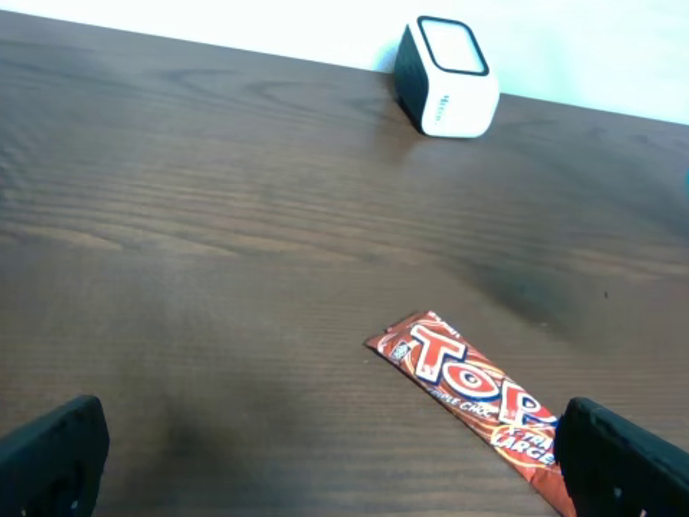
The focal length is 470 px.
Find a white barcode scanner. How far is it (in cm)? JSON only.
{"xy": [445, 78], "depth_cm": 46.4}
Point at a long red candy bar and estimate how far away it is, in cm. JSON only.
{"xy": [419, 343], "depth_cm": 28.4}
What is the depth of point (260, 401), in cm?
24.8
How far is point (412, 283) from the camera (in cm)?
33.7
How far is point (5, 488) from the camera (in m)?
0.070
